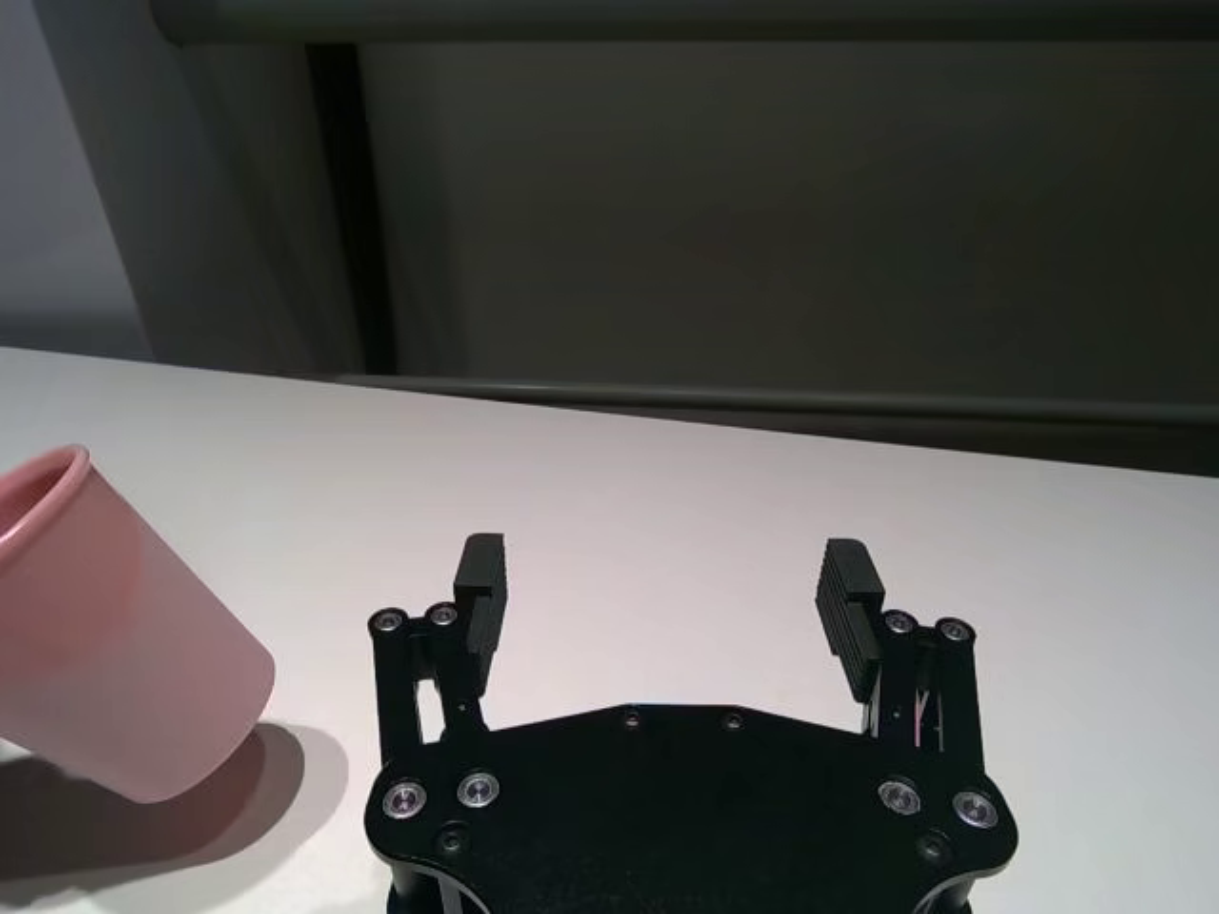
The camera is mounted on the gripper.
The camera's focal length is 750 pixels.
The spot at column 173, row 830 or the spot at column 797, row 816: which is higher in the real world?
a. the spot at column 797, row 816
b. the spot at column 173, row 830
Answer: a
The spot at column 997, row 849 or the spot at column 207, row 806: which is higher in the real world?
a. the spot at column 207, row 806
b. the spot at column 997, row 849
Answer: b
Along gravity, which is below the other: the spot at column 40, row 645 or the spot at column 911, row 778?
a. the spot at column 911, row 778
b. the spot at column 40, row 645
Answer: b
